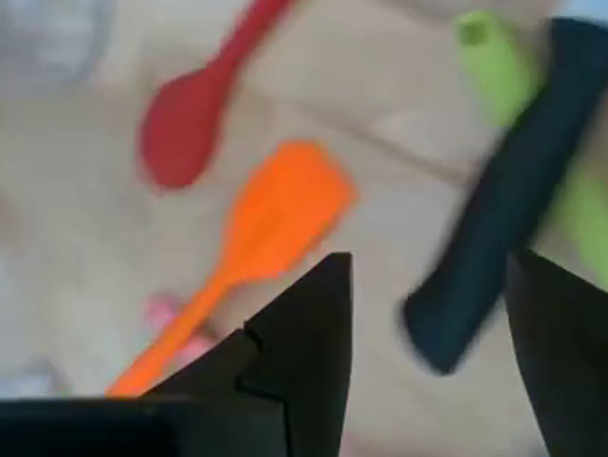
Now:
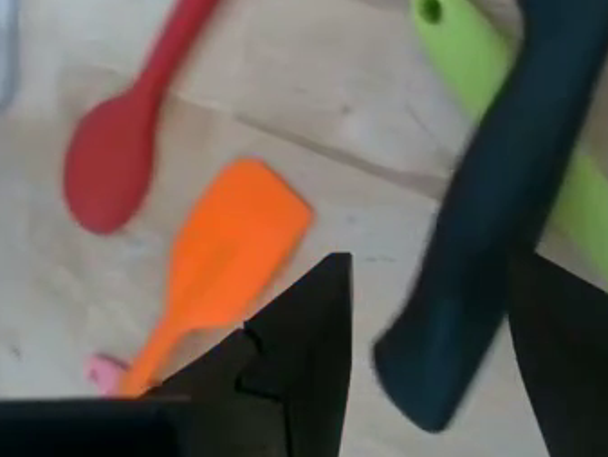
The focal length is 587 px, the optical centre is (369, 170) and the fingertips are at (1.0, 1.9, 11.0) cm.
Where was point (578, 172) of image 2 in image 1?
[576, 180]
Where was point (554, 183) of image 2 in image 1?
[549, 198]
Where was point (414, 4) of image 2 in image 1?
[458, 27]
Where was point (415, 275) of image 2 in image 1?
[435, 254]
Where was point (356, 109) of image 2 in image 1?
[401, 107]
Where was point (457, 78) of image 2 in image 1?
[488, 93]
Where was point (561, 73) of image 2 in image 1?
[571, 103]
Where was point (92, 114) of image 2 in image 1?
[167, 88]
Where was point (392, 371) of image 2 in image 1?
[413, 321]
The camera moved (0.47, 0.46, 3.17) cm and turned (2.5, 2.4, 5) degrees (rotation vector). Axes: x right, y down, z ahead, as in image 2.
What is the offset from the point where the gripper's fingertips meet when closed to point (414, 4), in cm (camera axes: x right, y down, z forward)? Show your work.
Match in image 1: (458, 27)
Lens distortion: small
Without the rotation = (458, 27) rotated by (-2.5, -2.4, -5) degrees = (421, 48)
Disparity in y = 48 - 4 = 44 px
Pixels from centre = 48 - 170 = -122 px
Depth = (focal length · move down - pixels from centre · move ahead) / disparity = (587 · 0.46 - (-122) · 3.17) / 44 = (270.02 - (-386.74)) / 44 = 656.76 / 44 = 14.9 cm
Right of the camera = (x - centre x) · depth / focal length = (414 - 369) · 14.9 / 587 = 1.1 cm
Down from the camera = (y - centre y) · depth / focal length = (4 - 170) · 14.9 / 587 = -4.2 cm
Offset = (right, down, depth) - fingertips = (1.1, -4.2, 14.9) - (1.0, 1.9, 11.0) = (0.1, -6.1, 3.9) cm
If I closed now, would that point be between the fingertips? no
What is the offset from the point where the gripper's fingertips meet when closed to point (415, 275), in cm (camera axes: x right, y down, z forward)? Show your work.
Match in image 1: (435, 254)
Lens distortion: small
Without the rotation = (435, 254) rotated by (-2.5, -2.4, -5) degrees = (419, 275)
Disparity in x = 419 - 415 = 4 px, too small to triangulate
Estimated depth ≈ 12.6 cm
Right of the camera = (x - centre x) · depth / focal length = (415 - 369) · 12.6 / 587 = 1.0 cm
Down from the camera = (y - centre y) · depth / focal length = (275 - 170) · 12.6 / 587 = 2.3 cm
Offset = (right, down, depth) - fingertips = (1.0, 2.3, 12.6) - (1.0, 1.9, 11.0) = (0.0, 0.4, 1.6) cm
If I closed now, would that point be between the fingertips? maybe
